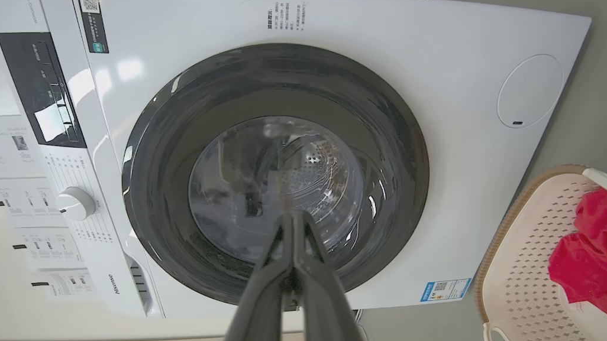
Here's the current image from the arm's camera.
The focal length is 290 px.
Operator: For this photo, is the surface at (437, 223) or the surface at (275, 106) closer to the camera?
Robot: The surface at (275, 106)
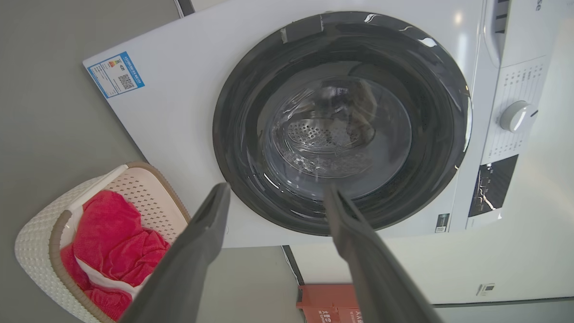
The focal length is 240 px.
Operator: For this photo, is the surface at (40, 197) or the surface at (283, 254) closer to the camera?
Robot: The surface at (40, 197)
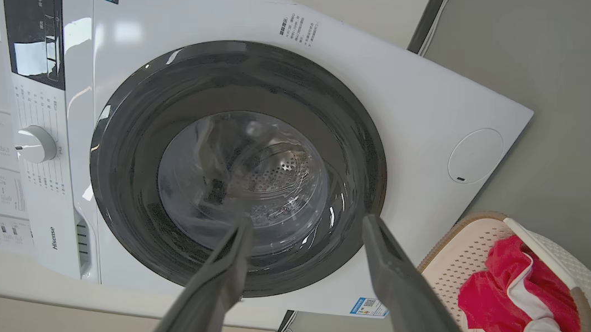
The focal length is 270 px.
Operator: For this photo, is the surface at (524, 114) or the surface at (56, 3) closer to the camera?
Robot: The surface at (56, 3)
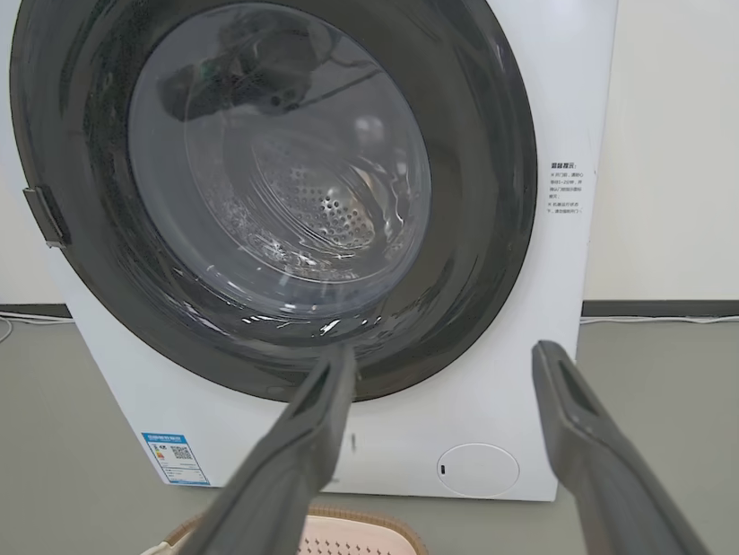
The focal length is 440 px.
Operator: For this photo, is the surface at (98, 10) or the surface at (152, 251) closer to the camera?
Robot: The surface at (98, 10)
